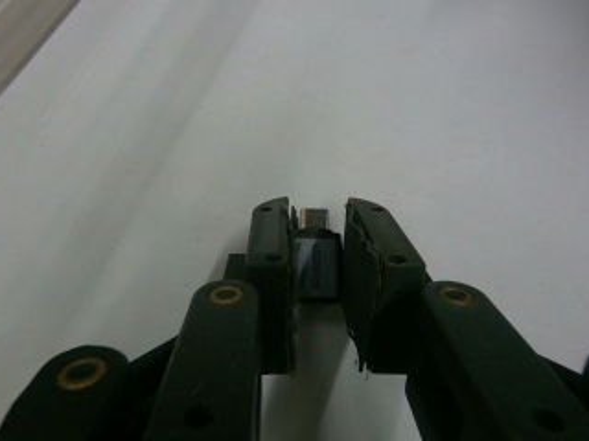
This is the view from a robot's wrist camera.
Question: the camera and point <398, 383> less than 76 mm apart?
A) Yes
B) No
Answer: B

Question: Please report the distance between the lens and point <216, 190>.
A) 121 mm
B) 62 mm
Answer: A

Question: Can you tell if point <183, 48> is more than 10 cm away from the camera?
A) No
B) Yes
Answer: B

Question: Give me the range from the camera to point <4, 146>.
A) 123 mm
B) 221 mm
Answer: A

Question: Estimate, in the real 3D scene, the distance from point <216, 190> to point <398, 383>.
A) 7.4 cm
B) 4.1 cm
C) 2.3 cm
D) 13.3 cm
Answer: A

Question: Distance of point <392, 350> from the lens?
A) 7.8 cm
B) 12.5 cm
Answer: A

